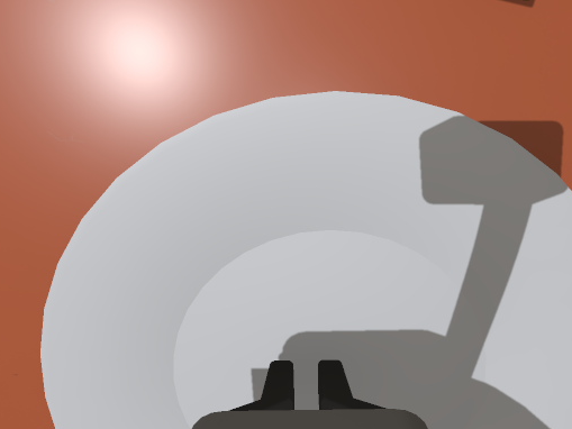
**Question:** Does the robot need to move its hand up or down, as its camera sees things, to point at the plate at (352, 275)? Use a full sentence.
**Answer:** For the fingers to point right at the plate, the wrist-cam view says move up.

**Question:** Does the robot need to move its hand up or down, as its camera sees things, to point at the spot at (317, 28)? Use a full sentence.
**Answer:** For the fingers to point right at the spot at (317, 28), the wrist-cam view says move up.

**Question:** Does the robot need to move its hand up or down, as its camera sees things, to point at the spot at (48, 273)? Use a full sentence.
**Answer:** For the fingers to point right at the spot at (48, 273), the wrist-cam view says move up.

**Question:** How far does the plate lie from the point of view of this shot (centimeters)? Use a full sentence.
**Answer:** From the viewpoint of this photo, the plate is 17.1cm away.

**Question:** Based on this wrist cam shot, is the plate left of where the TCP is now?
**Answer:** No

